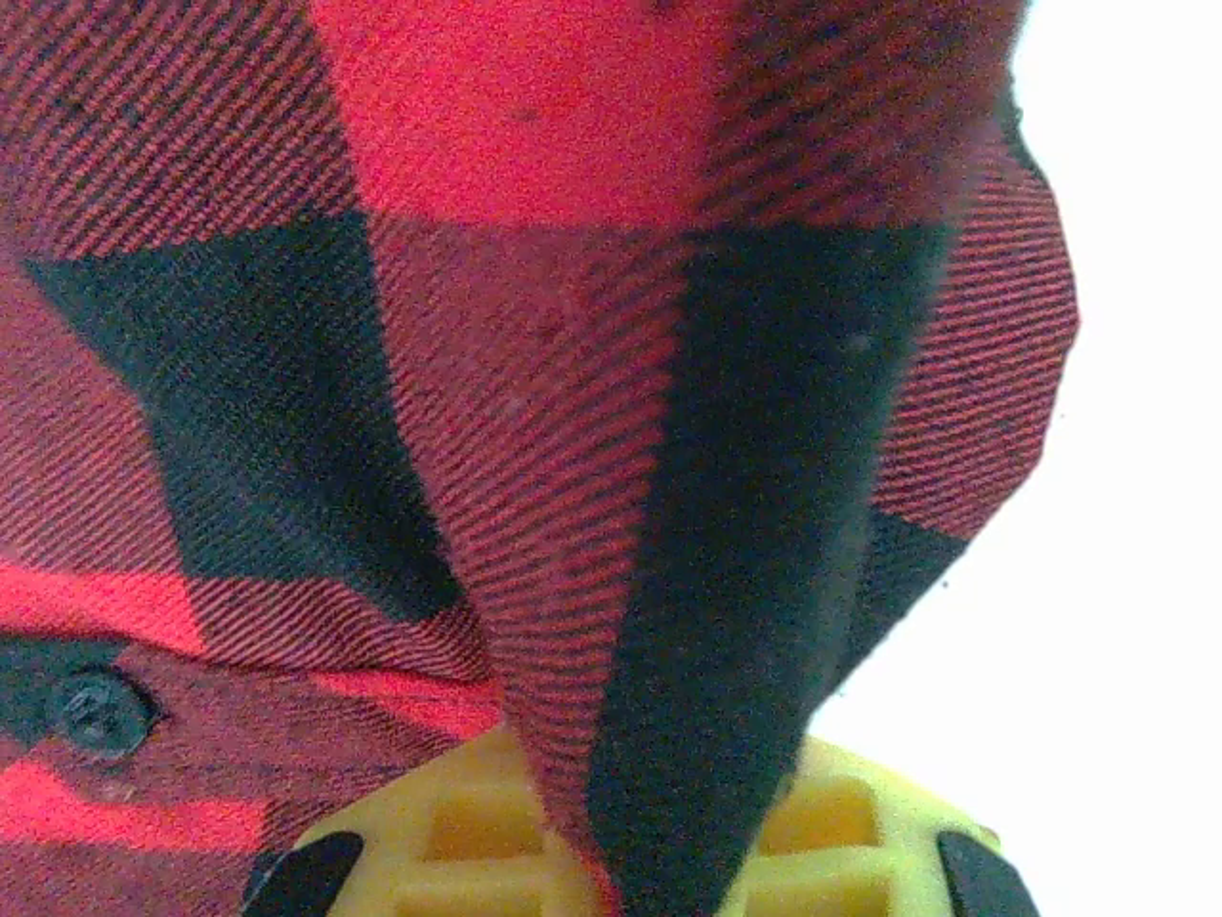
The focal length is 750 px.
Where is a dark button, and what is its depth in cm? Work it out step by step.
Pixel: (100, 711)
Edges: (57, 684), (144, 739)
Apparent size = √((144 - 57)² + (739 - 684)²) = 103 px
Physical size ≈ 1.4 cm
Depth = focal length · physical size / apparent size = 750 · 1.4 / 103 = 10.2 cm
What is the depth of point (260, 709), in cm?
9.7
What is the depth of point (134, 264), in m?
0.068
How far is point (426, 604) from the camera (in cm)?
8.5
